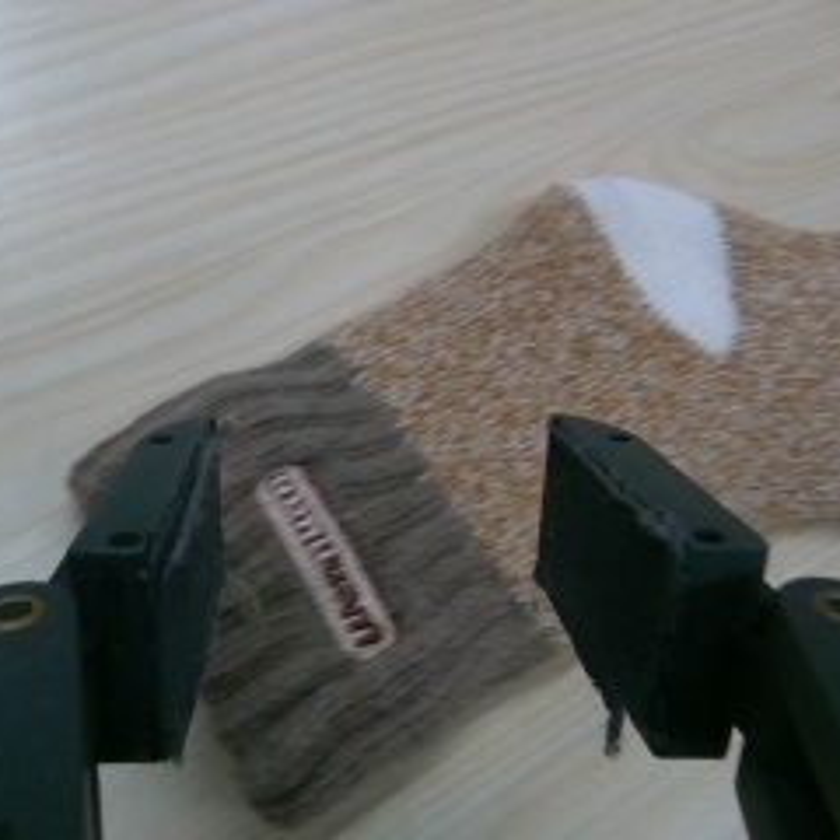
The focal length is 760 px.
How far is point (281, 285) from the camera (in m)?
0.193
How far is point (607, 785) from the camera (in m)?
0.150
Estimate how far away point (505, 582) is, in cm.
15.8
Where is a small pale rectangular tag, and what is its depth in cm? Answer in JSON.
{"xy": [323, 558], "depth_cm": 15.0}
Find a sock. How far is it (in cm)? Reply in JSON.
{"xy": [705, 397], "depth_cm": 18.6}
